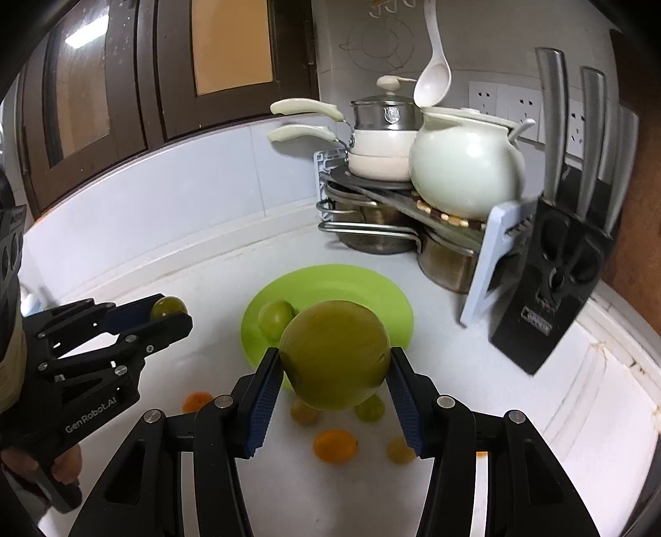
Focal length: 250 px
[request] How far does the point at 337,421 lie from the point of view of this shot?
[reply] ~23.0 cm
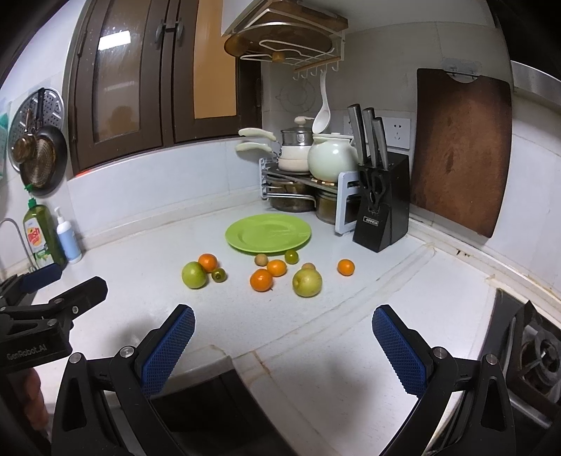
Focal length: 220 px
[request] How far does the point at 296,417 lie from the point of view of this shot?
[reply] ~18.3 cm
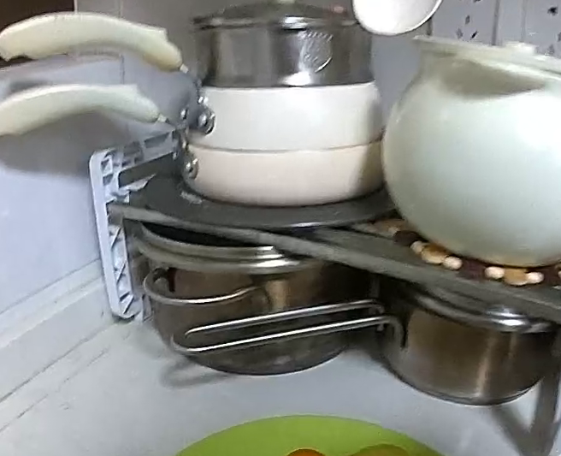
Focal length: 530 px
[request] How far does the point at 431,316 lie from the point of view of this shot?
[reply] ~36.3 cm
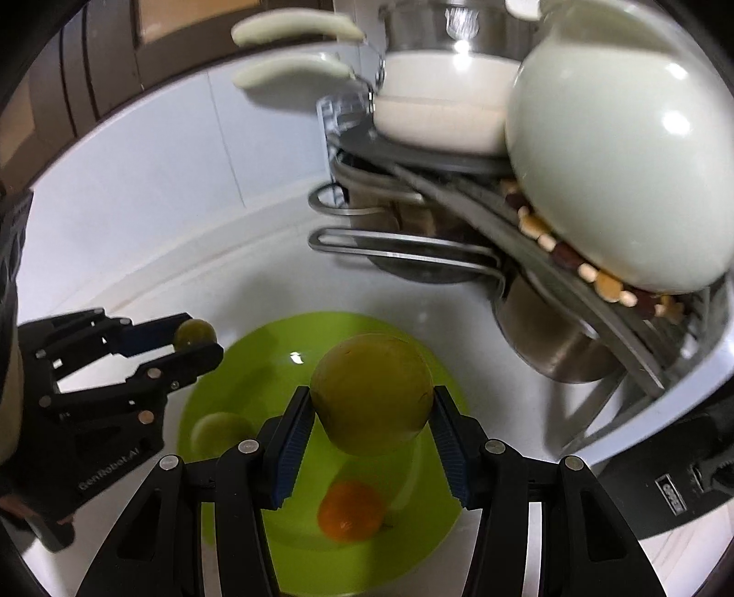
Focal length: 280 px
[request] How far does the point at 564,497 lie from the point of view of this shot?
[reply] ~4.7 cm
